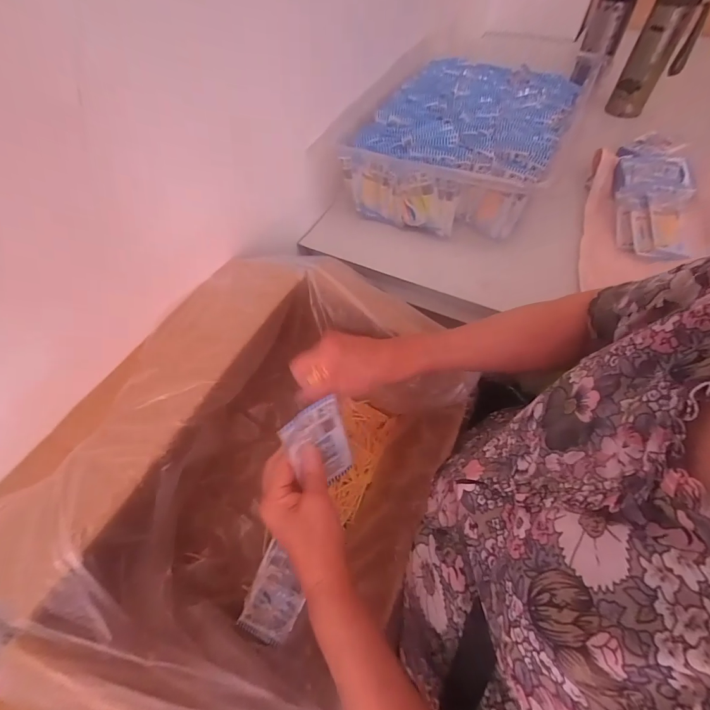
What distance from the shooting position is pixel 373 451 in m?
0.59

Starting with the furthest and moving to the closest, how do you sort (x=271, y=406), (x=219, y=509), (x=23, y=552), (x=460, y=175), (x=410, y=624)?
(x=271, y=406) → (x=219, y=509) → (x=460, y=175) → (x=410, y=624) → (x=23, y=552)

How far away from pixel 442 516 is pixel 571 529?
14.0 centimetres

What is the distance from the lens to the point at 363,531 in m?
0.45

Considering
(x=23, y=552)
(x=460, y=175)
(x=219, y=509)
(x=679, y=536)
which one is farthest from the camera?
(x=219, y=509)

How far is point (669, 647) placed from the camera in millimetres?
141

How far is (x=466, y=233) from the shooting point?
22.59 inches

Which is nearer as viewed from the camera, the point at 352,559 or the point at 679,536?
the point at 679,536

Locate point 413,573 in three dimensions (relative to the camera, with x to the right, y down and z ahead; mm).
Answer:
(54, 203, 335)

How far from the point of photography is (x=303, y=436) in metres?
0.35

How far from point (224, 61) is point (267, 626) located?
2.685 ft

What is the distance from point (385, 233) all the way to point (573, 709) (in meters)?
0.58

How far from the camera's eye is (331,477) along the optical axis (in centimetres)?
39.1

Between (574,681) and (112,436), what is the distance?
0.37m

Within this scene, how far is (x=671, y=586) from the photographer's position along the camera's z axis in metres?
0.15

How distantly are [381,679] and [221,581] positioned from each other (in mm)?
335

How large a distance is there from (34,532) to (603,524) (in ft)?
1.33

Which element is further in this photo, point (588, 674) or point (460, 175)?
point (460, 175)

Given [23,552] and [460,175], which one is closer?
[23,552]

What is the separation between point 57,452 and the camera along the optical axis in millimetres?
333

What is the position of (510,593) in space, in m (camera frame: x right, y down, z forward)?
(0.093, 0.143, 0.217)

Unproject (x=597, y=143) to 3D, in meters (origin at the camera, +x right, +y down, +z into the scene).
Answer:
(0.525, -0.458, 0.780)

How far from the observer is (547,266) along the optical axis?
21.18 inches
